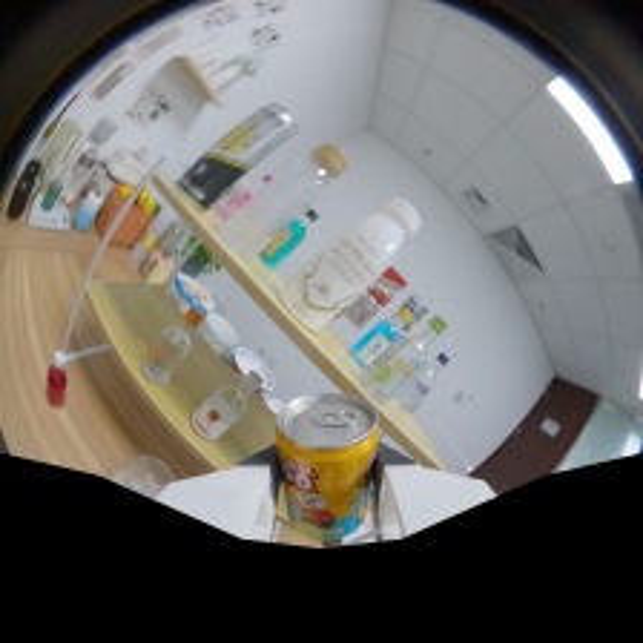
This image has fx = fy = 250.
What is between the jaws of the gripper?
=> The gripper is holding a small yellow drink can with a silver top.
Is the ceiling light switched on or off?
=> Switched on
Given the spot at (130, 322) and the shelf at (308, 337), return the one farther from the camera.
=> the spot at (130, 322)
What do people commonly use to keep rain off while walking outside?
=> An umbrella
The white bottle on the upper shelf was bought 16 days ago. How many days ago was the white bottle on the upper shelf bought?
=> It was bought 16 days ago.
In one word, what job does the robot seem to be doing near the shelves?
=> Shelving
